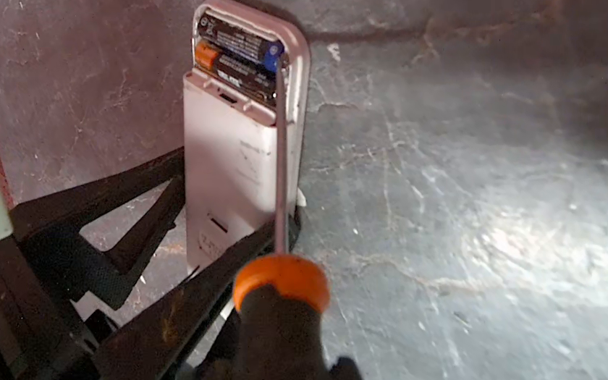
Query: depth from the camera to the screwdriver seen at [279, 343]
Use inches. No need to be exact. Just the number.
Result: 3
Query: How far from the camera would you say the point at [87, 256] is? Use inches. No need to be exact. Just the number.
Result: 8
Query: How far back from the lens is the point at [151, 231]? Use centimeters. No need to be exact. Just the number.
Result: 23
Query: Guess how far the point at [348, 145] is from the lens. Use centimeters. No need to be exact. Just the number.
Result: 16
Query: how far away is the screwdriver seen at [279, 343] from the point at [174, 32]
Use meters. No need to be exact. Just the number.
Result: 0.16
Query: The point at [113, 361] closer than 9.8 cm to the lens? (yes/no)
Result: No.
